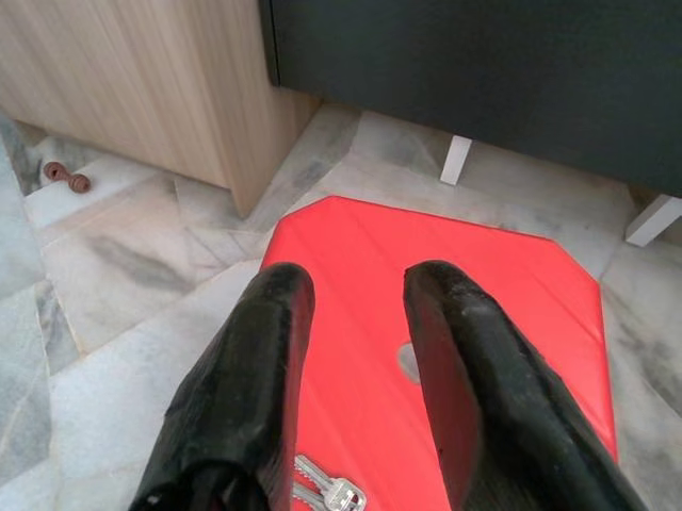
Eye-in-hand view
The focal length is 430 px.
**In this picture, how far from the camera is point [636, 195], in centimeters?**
96 centimeters

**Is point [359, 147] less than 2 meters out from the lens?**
yes

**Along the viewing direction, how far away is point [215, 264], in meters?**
0.85 meters

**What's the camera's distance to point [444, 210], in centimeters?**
93 centimeters

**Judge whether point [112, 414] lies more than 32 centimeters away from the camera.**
yes

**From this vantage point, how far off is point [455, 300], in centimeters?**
7 centimeters

